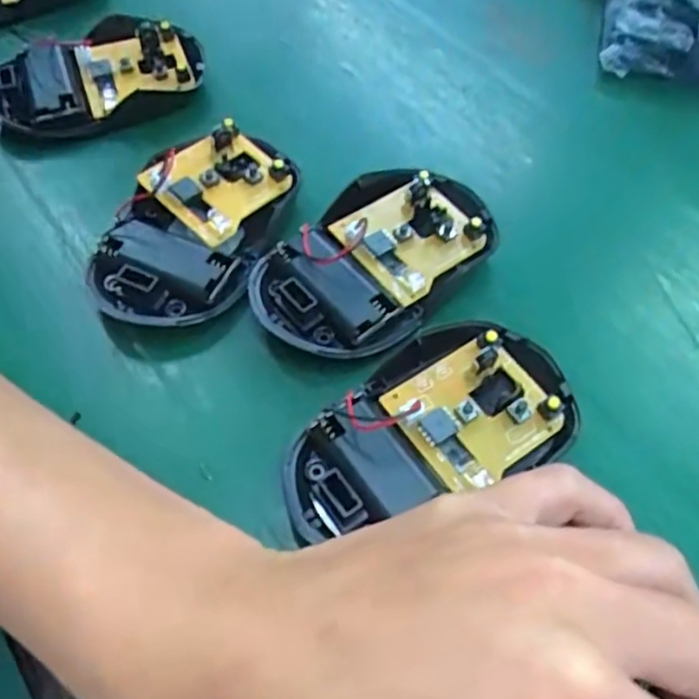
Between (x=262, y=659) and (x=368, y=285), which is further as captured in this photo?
(x=368, y=285)

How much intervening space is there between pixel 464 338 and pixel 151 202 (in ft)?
0.417

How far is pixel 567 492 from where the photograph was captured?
0.573 feet

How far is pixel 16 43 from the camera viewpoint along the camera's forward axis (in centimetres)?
30.7

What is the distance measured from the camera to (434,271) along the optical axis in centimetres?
24.6

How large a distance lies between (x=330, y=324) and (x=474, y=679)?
0.436ft

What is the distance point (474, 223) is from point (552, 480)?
11.0 centimetres

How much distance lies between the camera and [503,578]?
13.4cm

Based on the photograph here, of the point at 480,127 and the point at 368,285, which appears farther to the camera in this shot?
the point at 480,127

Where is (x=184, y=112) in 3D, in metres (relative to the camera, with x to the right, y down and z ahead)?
(-0.076, -0.110, 0.308)

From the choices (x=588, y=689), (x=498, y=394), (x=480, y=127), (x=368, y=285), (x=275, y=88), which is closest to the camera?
(x=588, y=689)

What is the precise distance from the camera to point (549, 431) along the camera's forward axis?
0.701 ft

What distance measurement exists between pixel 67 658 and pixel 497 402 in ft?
0.456

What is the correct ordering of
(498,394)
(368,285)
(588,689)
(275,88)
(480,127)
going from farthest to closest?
(275,88)
(480,127)
(368,285)
(498,394)
(588,689)

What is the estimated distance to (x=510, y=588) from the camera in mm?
132

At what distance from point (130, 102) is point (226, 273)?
0.108m

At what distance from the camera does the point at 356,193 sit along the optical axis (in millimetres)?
260

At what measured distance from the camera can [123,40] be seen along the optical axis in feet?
1.038

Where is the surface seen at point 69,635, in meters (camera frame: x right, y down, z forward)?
(-0.057, 0.058, 0.136)

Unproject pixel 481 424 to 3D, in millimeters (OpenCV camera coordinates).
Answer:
(42, 24, 212)

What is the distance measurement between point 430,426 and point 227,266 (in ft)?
0.308

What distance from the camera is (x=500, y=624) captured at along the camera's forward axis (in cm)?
12.5

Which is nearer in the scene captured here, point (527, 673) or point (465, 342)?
point (527, 673)
